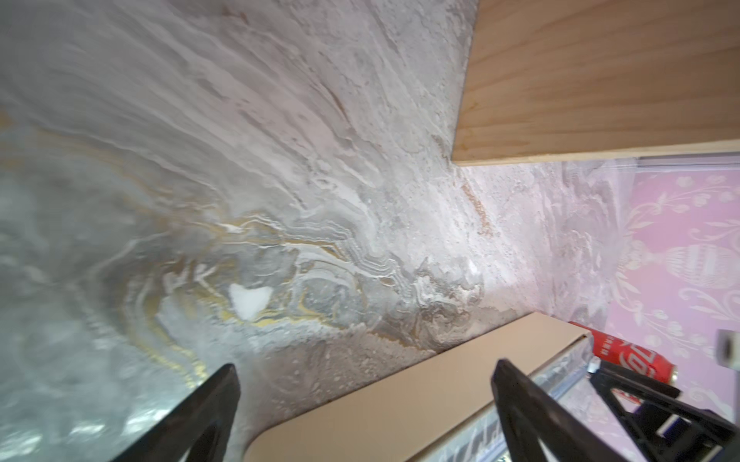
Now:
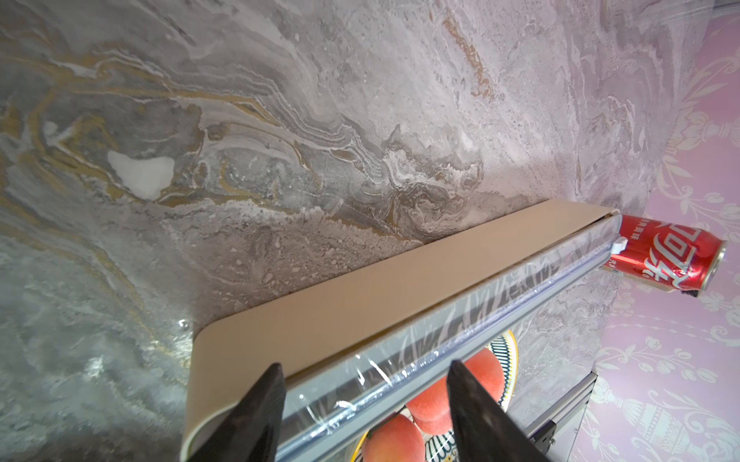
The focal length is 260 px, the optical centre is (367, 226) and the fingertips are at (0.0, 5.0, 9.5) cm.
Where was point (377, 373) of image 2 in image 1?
out of view
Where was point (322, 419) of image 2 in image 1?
out of view
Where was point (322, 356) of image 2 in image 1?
out of view
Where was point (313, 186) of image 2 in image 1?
[361, 306]
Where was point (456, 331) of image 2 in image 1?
[477, 450]
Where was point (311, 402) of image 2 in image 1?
out of view
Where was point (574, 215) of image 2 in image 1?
[555, 332]
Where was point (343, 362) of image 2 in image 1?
out of view
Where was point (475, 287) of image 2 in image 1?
[488, 407]
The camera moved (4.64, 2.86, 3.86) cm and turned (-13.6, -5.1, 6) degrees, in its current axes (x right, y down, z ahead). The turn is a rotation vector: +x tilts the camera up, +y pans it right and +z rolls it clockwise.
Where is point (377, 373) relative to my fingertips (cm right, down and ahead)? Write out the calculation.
In image 1: out of view, so can't triangulate
Depth by eye: about 11.9 cm
Right of the camera: about 0.5 cm
Down from the camera: about 6.3 cm
From the fingertips = (right, down, depth) - fingertips = (0.5, 6.3, 11.9) - (0.0, 5.0, 9.5) = (0.5, 1.3, 2.4) cm
Would the fingertips close on that exact spot? no
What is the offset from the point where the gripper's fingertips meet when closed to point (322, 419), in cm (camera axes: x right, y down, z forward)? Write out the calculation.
In image 1: out of view, so can't triangulate
Depth by eye: about 10.5 cm
Right of the camera: about -1.8 cm
Down from the camera: about 7.3 cm
From the fingertips = (right, down, depth) - fingertips = (-1.8, 7.3, 10.5) - (0.0, 5.0, 9.5) = (-1.8, 2.3, 1.0) cm
Would the fingertips close on that exact spot? no
